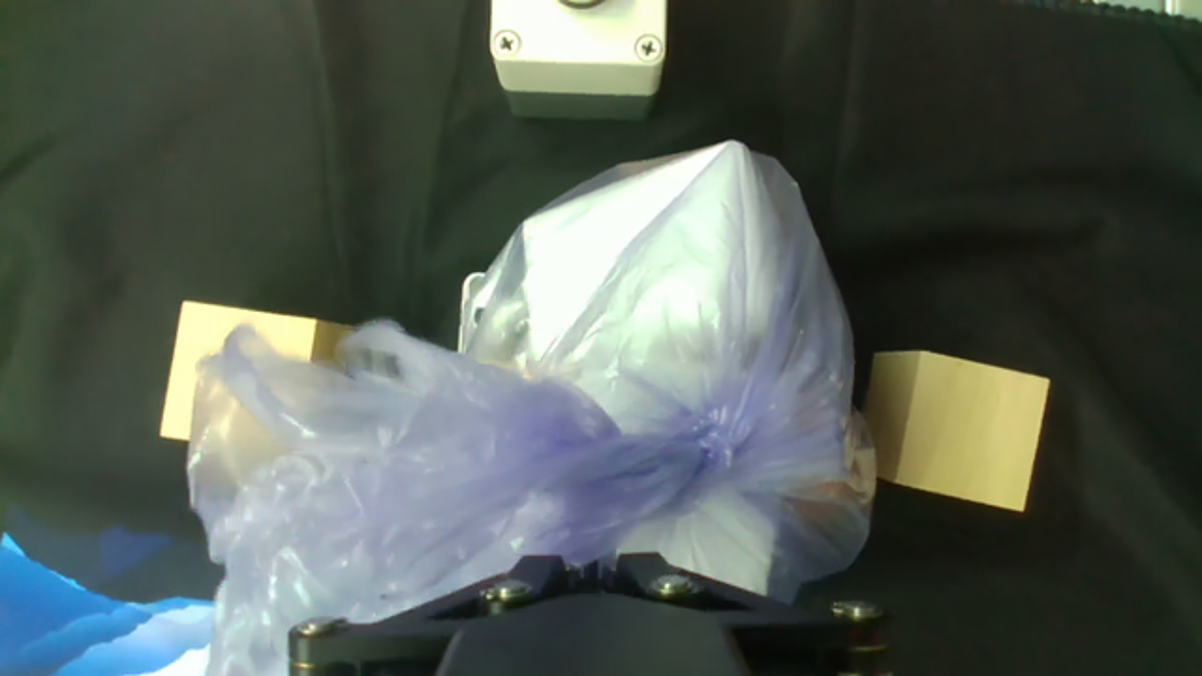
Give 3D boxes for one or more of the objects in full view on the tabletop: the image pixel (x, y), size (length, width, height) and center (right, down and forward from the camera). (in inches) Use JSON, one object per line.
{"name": "wooden block", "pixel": [938, 423], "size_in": [2.6, 2.3, 2.0], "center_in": [6.2, 1.6, 15.5]}

